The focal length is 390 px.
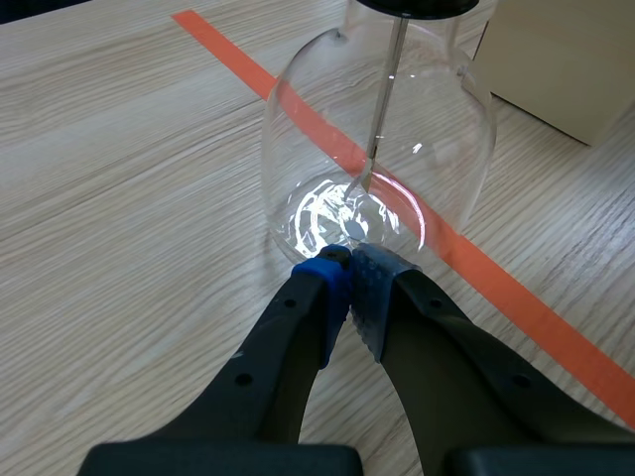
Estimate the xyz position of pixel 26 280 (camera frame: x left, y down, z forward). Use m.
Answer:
(0.137, 0.016, 0.180)

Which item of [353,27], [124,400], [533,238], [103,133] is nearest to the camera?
[353,27]

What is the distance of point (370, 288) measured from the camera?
0.111 meters

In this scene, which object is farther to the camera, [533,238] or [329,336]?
[533,238]

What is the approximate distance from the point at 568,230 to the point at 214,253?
18.4cm

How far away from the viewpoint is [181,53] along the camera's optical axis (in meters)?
0.282

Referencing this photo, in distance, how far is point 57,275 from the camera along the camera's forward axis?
7.15 inches

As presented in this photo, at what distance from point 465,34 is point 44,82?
1.019 feet

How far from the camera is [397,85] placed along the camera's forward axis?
12.0 centimetres

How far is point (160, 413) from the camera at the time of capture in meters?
0.151

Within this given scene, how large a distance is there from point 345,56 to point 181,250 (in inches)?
4.76

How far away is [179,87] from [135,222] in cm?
11.2

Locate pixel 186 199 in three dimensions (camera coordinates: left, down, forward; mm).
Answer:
(72, -25, 208)

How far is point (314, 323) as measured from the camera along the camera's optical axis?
9.2 centimetres

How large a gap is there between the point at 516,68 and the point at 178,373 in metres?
0.261

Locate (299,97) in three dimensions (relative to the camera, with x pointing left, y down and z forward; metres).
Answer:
(0.008, -0.052, 0.136)

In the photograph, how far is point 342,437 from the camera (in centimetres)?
14.8

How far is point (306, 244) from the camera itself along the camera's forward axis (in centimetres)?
17.6

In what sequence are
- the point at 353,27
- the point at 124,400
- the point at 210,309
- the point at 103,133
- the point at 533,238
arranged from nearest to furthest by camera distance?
the point at 353,27
the point at 124,400
the point at 210,309
the point at 533,238
the point at 103,133

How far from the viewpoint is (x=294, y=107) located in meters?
0.139

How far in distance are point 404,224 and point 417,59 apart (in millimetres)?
77

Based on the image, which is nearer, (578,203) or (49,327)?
(49,327)
